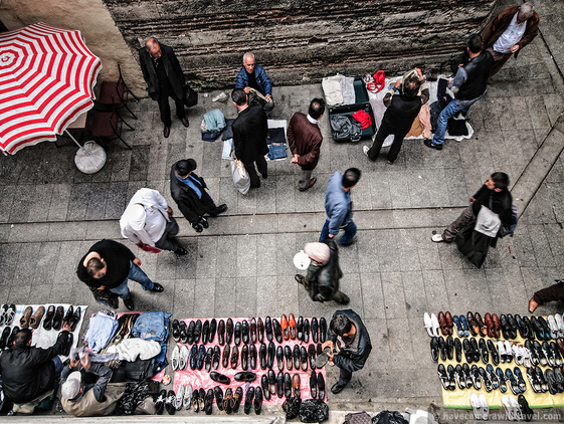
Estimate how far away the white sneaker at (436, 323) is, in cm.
588.3
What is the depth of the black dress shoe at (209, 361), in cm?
582.0
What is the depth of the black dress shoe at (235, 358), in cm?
579.7
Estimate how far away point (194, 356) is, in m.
5.820
